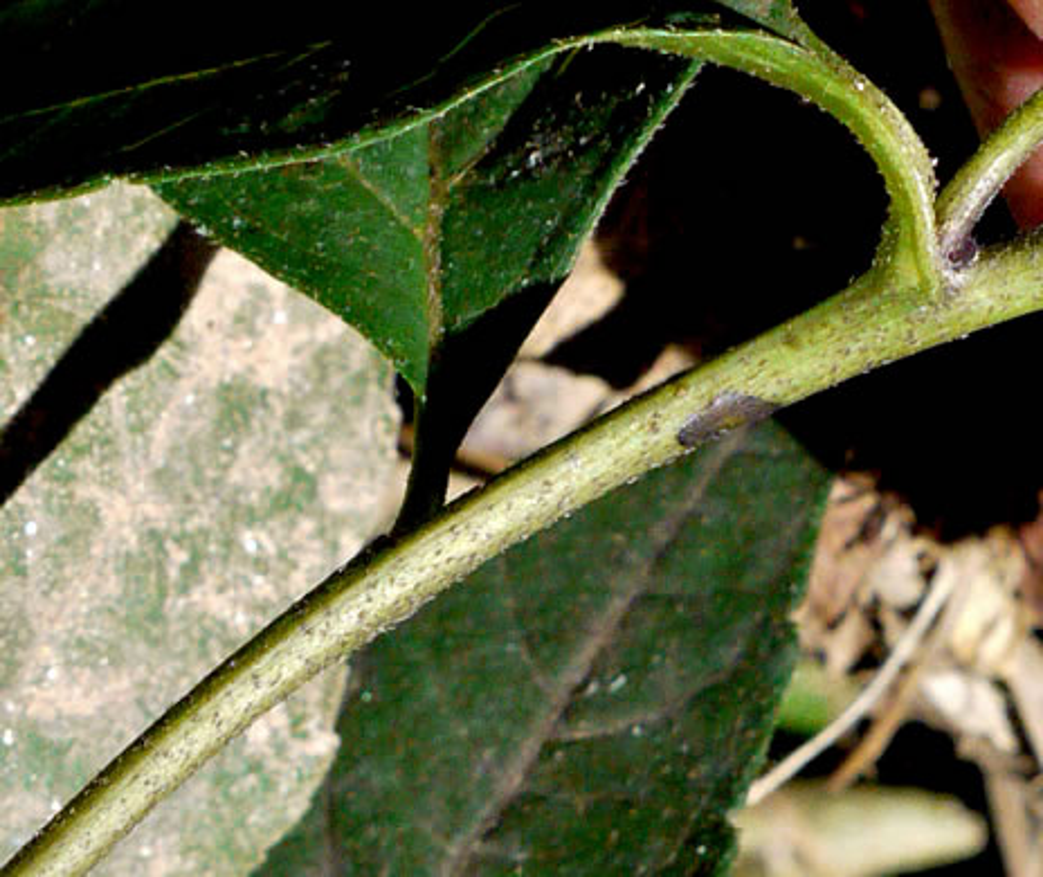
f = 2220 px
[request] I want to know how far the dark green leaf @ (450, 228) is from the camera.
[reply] approximately 15.3cm
